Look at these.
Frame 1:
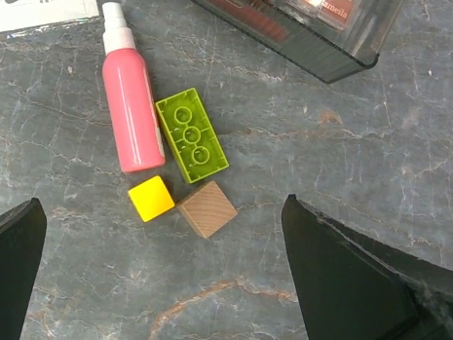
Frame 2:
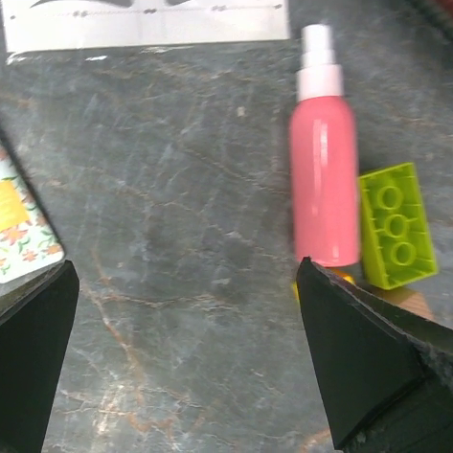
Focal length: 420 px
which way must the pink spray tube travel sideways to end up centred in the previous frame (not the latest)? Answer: right
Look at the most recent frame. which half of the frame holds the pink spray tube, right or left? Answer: right
